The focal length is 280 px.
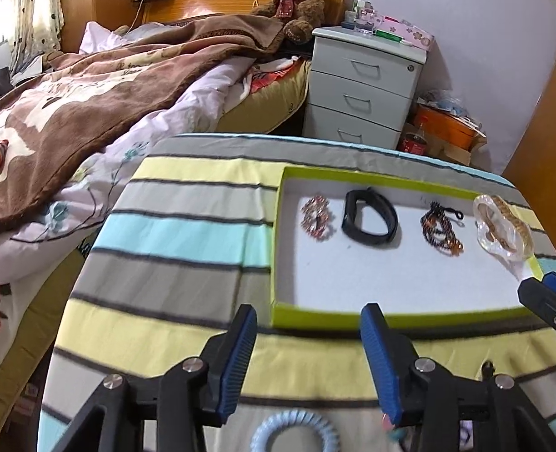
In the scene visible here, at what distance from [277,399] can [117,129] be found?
0.546 metres

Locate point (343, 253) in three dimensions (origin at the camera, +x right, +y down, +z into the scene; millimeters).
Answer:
(56, 24, 236)

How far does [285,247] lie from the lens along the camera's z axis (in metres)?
0.237

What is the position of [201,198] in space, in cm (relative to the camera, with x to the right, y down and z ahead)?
(-7.9, -2.9, 27.8)

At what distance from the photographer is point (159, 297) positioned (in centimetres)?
20.0

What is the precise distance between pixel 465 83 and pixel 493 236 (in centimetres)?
120.2

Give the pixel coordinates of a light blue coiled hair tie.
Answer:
(294, 448)

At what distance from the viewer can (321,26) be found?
0.961 m

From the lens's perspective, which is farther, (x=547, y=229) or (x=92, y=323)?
(x=547, y=229)

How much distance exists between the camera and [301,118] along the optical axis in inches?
42.89

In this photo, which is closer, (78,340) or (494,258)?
(78,340)

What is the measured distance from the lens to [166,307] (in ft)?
0.640

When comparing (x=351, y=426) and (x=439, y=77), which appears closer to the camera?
(x=351, y=426)

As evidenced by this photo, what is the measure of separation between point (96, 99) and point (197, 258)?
2.336 ft

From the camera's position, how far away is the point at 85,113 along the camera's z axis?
49.7cm

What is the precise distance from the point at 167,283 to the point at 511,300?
0.328m

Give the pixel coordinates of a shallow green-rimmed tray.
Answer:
(279, 253)

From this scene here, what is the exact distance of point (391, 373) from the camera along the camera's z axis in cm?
7.1

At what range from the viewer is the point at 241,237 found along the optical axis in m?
0.245
